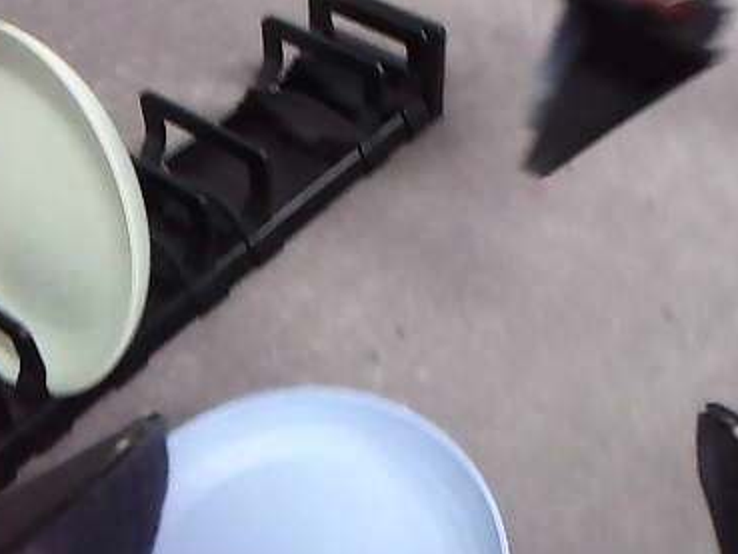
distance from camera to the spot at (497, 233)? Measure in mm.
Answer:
Approx. 595 millimeters.
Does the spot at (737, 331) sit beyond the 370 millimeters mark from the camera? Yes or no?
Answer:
Yes.
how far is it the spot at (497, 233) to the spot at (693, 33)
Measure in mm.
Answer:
Approx. 256 millimeters.
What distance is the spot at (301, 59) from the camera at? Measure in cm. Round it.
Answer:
Approx. 68 centimeters.
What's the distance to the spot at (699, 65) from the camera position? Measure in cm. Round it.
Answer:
Approx. 36 centimeters.
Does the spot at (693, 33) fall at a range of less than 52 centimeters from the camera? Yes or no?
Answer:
Yes.
